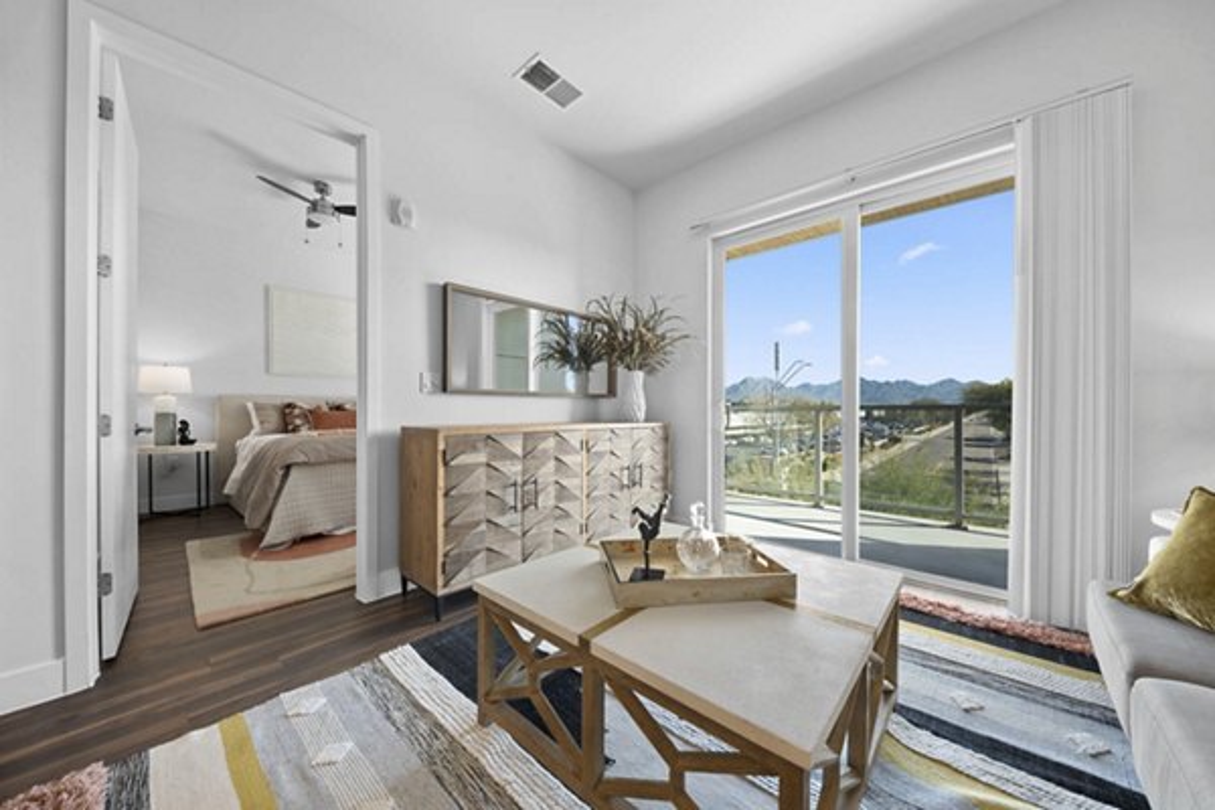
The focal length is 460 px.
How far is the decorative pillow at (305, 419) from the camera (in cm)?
448.8
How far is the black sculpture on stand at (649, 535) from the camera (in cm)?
124.4
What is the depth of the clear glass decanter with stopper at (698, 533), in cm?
130.2
